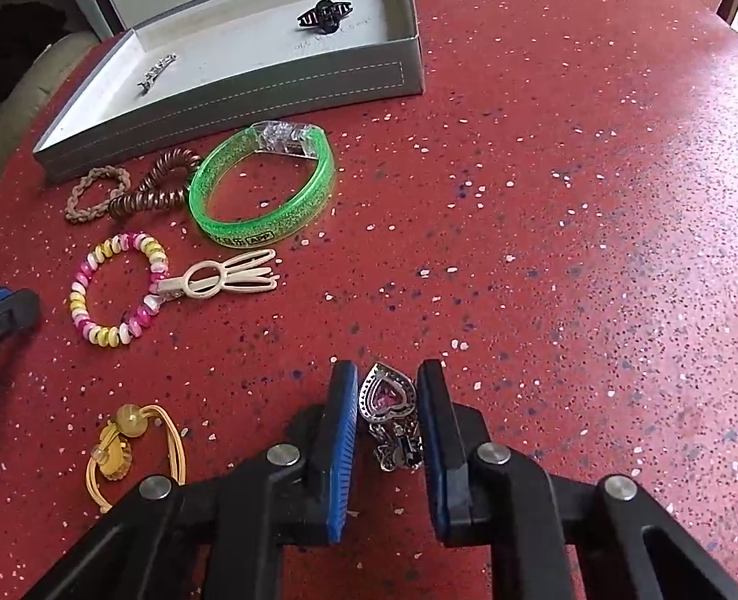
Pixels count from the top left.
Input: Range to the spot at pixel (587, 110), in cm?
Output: 18.8 cm
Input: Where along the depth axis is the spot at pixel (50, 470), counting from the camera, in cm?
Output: 14.7 cm
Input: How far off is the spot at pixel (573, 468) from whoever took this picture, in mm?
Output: 115 mm
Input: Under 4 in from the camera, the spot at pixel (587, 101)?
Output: no
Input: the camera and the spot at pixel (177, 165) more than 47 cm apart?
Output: no
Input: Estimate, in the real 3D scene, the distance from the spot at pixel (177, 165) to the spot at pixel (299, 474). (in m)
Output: 0.196 m
